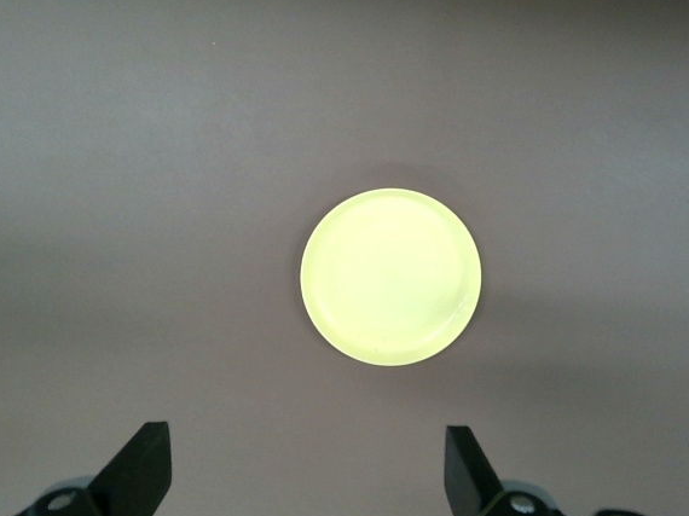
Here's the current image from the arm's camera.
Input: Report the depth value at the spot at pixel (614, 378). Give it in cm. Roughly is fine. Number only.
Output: 50
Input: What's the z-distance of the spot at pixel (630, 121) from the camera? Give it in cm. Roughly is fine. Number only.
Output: 47
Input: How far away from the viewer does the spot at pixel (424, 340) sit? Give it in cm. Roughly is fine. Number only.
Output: 50
